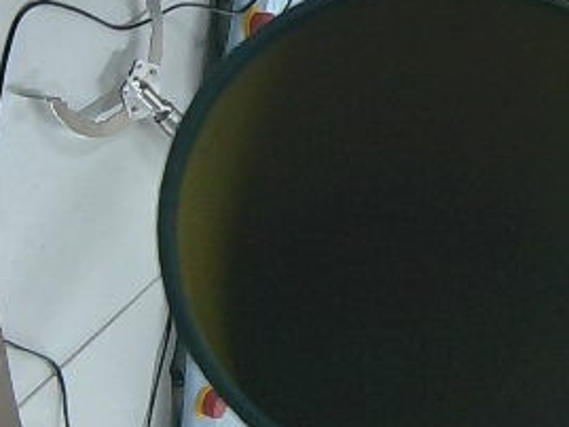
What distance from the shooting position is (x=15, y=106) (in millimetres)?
703

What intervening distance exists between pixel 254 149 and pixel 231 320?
0.029m

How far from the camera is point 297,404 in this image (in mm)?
186

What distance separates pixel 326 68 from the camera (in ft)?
0.500

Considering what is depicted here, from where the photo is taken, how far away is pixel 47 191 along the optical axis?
75.6 cm

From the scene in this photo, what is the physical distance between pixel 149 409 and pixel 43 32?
0.409 metres

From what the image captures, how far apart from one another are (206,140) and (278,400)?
0.214 feet

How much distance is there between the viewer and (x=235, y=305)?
16.8 cm

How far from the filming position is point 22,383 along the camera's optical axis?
785 mm

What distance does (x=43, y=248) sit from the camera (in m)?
0.767

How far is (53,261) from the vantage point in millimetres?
784

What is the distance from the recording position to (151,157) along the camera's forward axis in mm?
869

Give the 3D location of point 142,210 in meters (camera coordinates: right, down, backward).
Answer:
(-0.123, -0.003, -0.876)

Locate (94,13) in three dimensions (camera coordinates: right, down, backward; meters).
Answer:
(-0.144, -0.152, -0.752)

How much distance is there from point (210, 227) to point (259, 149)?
1.7 cm

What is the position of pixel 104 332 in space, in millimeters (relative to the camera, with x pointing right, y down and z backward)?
(-153, 102, -870)
